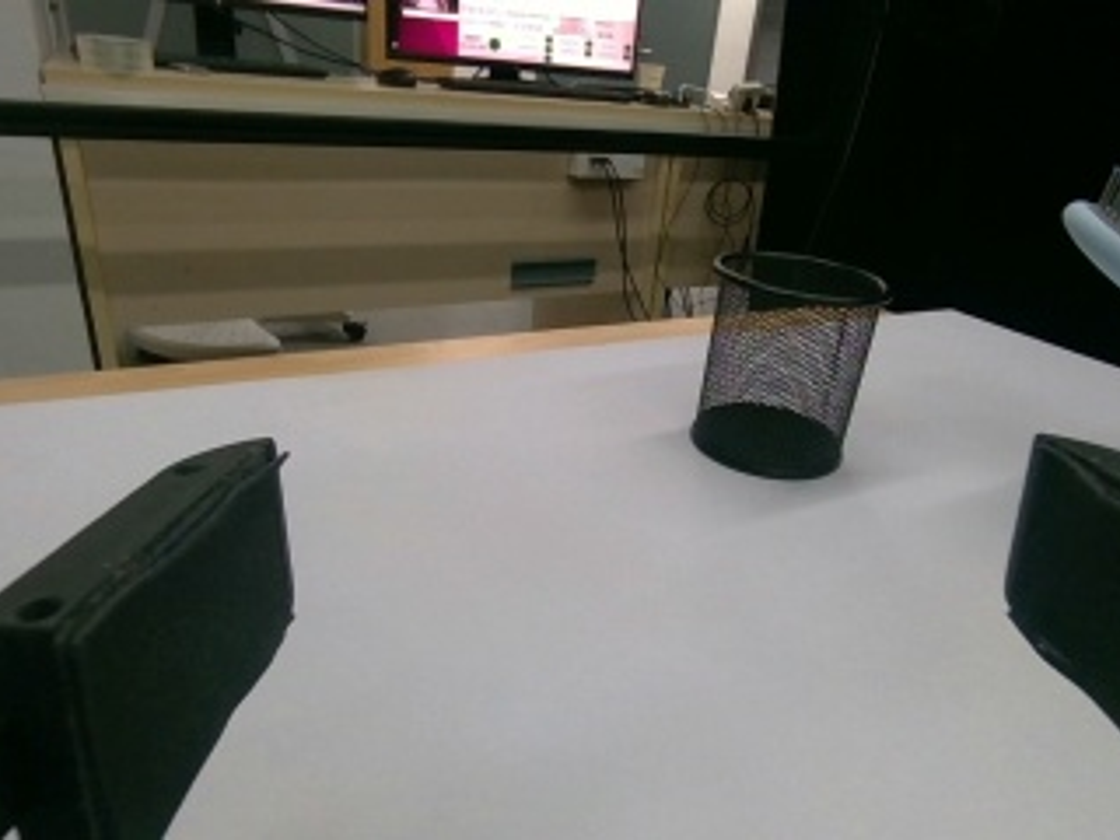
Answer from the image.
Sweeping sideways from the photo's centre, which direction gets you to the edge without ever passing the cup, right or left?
Left
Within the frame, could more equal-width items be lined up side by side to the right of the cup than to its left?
No
